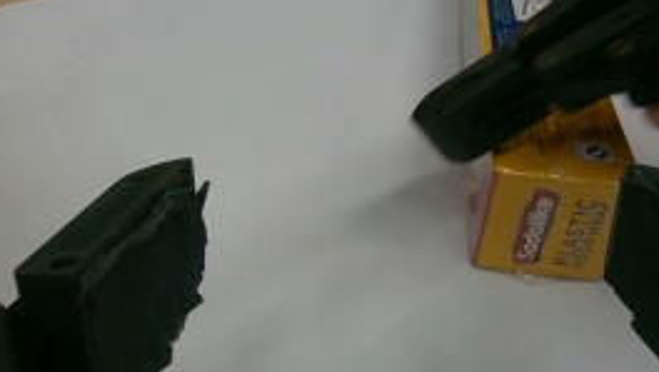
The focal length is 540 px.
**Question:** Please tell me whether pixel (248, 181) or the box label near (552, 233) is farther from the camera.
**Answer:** It's pixel (248, 181).

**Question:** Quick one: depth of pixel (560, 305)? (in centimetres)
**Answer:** The camera is 20.2 centimetres from pixel (560, 305).

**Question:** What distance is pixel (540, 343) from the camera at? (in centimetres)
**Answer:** About 19.1 centimetres.

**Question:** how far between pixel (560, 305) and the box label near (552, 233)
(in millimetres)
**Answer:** 31 millimetres

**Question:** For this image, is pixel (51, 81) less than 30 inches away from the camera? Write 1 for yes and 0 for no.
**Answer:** 1

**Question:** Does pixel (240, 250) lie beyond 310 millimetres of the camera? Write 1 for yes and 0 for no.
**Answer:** 0

